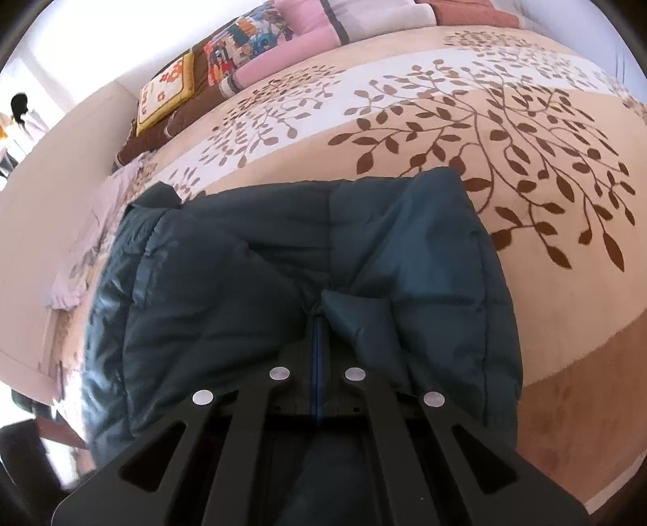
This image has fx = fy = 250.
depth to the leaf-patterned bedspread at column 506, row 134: 7.5 inches
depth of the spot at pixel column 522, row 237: 5.7 inches
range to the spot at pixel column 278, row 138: 13.7 inches
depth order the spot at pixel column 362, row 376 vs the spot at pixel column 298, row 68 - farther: The spot at pixel column 298, row 68
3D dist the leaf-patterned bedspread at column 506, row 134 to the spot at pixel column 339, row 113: 9.1 inches
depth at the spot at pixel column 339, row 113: 12.5 inches
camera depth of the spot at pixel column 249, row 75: 26.1 inches
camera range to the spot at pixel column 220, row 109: 25.7 inches
